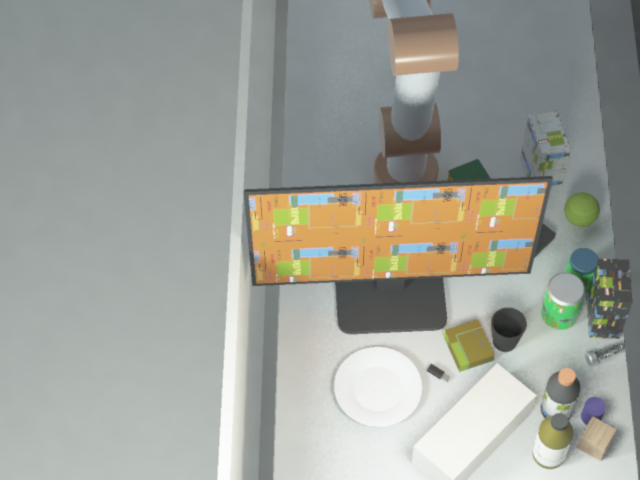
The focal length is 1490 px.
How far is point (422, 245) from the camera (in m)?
2.834
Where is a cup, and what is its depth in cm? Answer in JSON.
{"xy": [507, 328], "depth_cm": 295.6}
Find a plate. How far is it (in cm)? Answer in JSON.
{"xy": [378, 386], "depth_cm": 290.1}
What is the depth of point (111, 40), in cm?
420.9
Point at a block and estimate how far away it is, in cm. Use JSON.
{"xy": [596, 438], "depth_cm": 279.2}
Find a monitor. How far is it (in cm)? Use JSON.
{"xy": [394, 242], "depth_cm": 281.9}
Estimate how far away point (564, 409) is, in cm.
280.5
